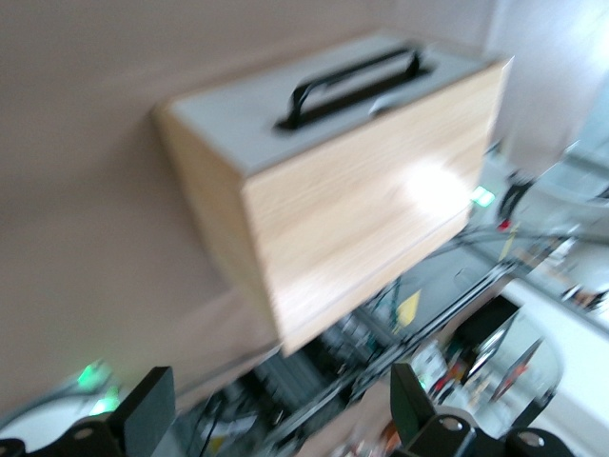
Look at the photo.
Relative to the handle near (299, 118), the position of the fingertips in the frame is lower.
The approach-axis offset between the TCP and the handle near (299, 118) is 212mm.
